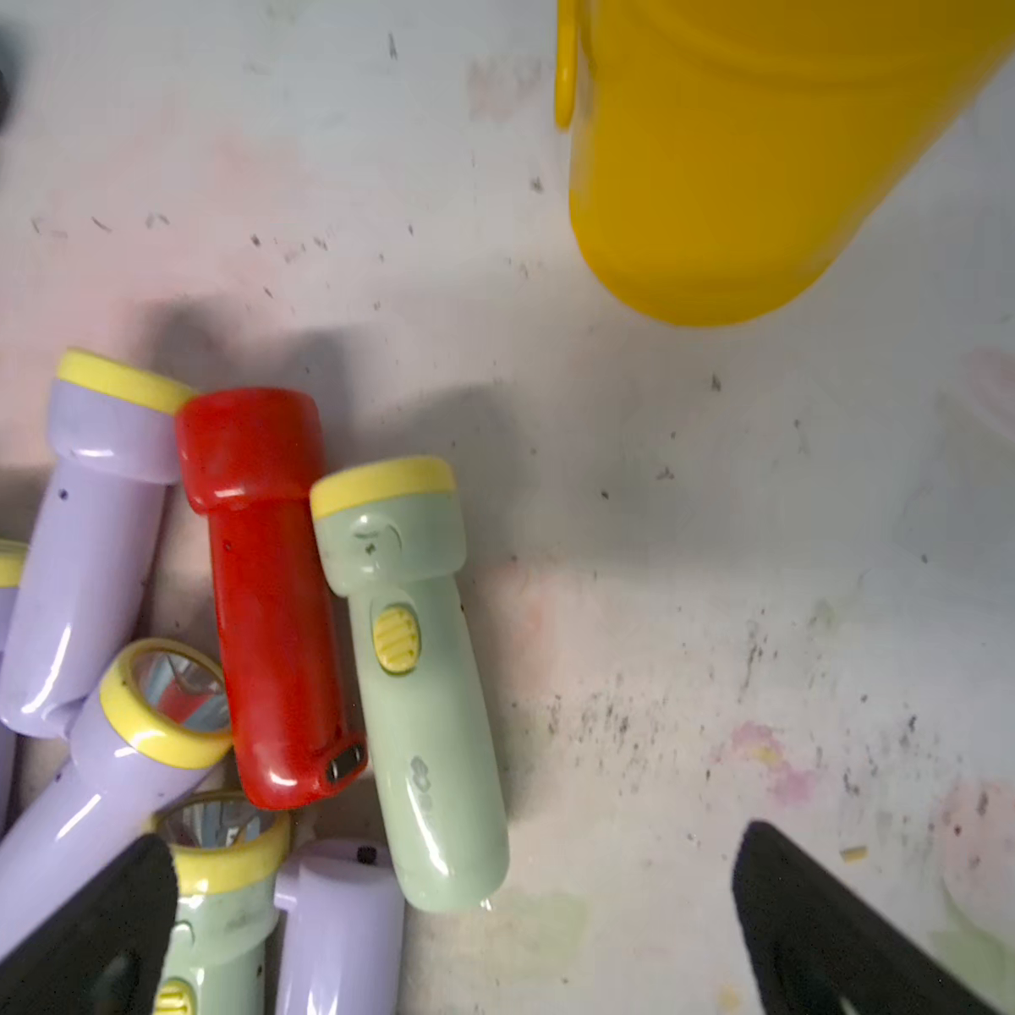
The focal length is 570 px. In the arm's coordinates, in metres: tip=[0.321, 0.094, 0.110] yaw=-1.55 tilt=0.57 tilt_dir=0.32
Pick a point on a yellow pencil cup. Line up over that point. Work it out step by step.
Yellow pencil cup: pixel (750, 117)
Going straight down, the gripper lands at: (488, 732)
Offset right in the picture ≈ 0.055 m
Offset up in the picture ≈ 0.123 m
Picture right, in the arm's axes = (cos(yaw), sin(yaw)) = (cos(-1.55), sin(-1.55)) = (0.021, -1.000)
Picture up, in the arm's axes = (-sin(yaw), cos(yaw)) = (1.000, 0.021)
Move = offset right × picture right + offset up × picture up = 0.055 × (0.021, -1.000) + 0.123 × (1.000, 0.021) = (0.124, -0.052) m
Goal = tip + move = (0.321, 0.094) + (0.124, -0.052) = (0.445, 0.042) m
Length of the move = √(0.124² + (-0.052)²) = 0.134 m
Already lined up (within 0.02 m)? 0.134 ≥ 0.02, so no
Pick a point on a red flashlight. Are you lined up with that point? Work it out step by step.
Red flashlight: pixel (249, 435)
Going straight down, the gripper lands at: (488, 732)
Offset right in the picture ≈ -0.073 m
Offset up in the picture ≈ 0.083 m
Picture right, in the arm's axes = (cos(yaw), sin(yaw)) = (cos(-1.55), sin(-1.55)) = (0.021, -1.000)
Picture up, in the arm's axes = (-sin(yaw), cos(yaw)) = (1.000, 0.021)
Move = offset right × picture right + offset up × picture up = -0.073 × (0.021, -1.000) + 0.083 × (1.000, 0.021) = (0.081, 0.075) m
Goal = tip + move = (0.321, 0.094) + (0.081, 0.075) = (0.402, 0.169) m
Length of the move = √(0.081² + 0.075²) = 0.110 m
Lined up (within 0.02 m)? 0.110 ≥ 0.02, so no
